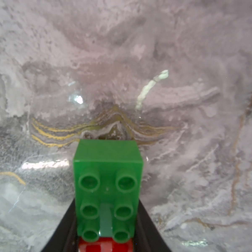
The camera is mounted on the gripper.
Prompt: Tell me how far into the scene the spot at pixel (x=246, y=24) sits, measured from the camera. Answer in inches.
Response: 2.9 in

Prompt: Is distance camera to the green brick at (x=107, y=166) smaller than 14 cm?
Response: Yep

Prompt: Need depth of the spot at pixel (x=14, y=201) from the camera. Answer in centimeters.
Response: 8.8 cm

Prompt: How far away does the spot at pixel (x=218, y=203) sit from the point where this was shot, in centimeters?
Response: 10.9 cm

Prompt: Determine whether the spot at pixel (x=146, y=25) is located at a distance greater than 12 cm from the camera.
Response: Nope

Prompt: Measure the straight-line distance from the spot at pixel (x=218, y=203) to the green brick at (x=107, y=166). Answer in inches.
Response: 3.5 in

